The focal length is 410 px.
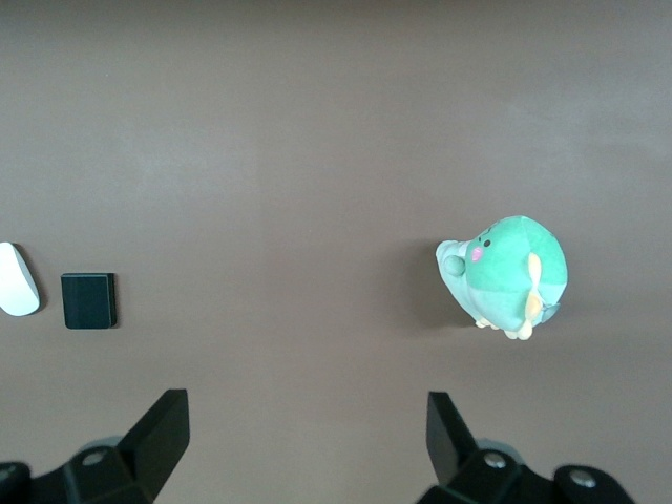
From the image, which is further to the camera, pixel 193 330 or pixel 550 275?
pixel 193 330

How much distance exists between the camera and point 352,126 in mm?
579

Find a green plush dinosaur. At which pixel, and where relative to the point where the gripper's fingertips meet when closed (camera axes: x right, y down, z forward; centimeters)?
(506,271), offset (18.3, -4.1, 25.2)

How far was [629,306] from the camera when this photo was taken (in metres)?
0.588

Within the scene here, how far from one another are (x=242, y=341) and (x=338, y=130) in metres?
0.345

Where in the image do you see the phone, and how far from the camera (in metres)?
[89, 300], 0.606 metres

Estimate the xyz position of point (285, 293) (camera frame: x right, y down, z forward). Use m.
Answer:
(-0.080, 0.059, 0.608)

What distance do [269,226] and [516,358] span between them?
1.364ft

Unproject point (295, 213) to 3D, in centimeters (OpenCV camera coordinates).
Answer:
(-6.3, -5.8, 59.5)

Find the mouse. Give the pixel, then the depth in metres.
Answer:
[18,279], 0.606 metres

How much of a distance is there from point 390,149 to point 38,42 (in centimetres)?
53.4

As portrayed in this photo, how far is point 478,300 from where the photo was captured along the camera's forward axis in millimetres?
461

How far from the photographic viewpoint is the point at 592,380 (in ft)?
1.973

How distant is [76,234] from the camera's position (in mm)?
612

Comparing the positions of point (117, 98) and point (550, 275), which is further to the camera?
point (117, 98)

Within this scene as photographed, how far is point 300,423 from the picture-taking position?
24.69 inches

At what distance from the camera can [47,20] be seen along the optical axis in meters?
0.582

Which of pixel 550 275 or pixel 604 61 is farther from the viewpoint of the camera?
pixel 604 61

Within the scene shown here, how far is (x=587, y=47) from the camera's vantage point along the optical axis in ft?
1.823

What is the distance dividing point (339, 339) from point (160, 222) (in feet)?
1.054
